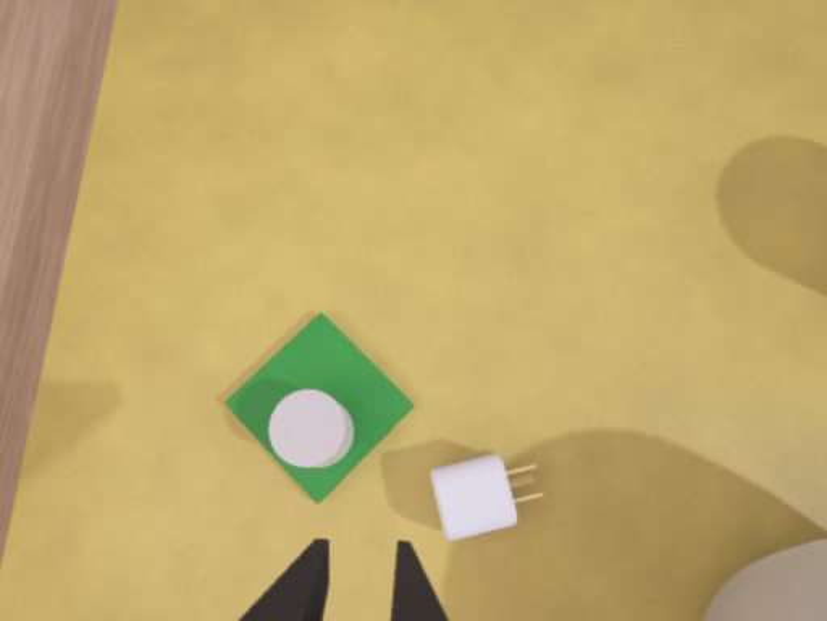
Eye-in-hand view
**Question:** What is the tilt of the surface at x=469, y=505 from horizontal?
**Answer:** 0°.

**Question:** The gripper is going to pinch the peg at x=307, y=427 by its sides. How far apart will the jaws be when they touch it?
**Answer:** 3.4cm.

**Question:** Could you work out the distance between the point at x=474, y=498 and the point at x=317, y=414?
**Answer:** 7.9cm.

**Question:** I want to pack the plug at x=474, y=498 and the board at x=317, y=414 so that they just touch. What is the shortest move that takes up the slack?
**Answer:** 2.9cm.

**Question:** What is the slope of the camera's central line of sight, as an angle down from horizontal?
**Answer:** 75°.

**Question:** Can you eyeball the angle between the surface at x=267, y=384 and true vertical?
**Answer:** 90°.

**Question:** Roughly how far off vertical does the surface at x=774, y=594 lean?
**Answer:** 9°.

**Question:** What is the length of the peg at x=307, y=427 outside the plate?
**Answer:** 3.5cm.

